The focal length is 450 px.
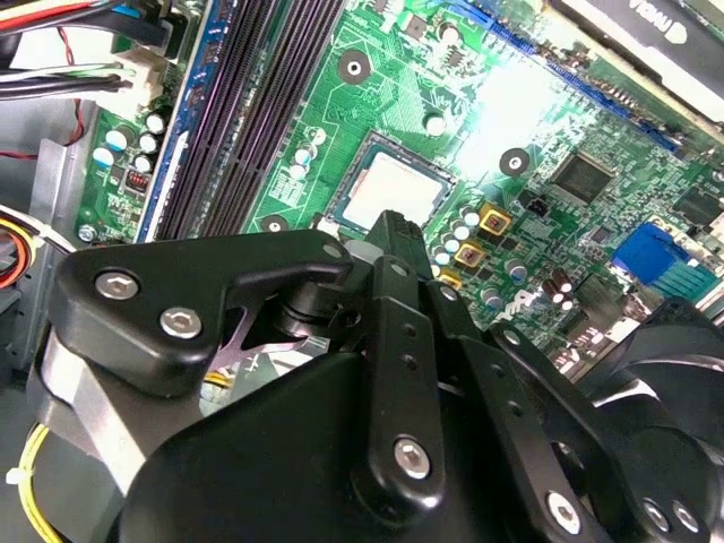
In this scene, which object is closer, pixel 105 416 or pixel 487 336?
pixel 105 416

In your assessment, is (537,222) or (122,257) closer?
(122,257)

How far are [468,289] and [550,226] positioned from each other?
0.05 meters

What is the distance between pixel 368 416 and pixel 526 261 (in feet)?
0.54

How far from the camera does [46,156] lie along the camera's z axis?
19.0 centimetres

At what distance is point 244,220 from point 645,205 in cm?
17.6

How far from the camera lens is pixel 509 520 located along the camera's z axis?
6.7 cm

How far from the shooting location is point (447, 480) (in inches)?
2.81

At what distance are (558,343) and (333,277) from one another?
0.568ft

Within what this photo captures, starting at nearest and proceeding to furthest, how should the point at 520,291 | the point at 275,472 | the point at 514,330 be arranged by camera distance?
the point at 275,472 → the point at 514,330 → the point at 520,291

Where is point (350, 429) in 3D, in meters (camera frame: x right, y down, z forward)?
(-0.002, 0.026, 0.071)

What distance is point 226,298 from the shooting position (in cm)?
8.4

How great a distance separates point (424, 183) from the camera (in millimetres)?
186

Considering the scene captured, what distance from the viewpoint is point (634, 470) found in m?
0.09

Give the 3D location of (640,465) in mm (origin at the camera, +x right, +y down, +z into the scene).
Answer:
(60, 42, 94)

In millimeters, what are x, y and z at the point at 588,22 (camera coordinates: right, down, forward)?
(50, -54, 98)

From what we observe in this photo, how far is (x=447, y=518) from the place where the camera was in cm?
6.5

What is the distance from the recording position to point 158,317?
0.07 metres

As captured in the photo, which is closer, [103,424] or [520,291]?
[103,424]

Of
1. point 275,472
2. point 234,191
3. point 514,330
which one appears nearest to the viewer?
point 275,472

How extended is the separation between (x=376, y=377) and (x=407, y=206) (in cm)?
12.4

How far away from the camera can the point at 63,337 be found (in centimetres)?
7.0
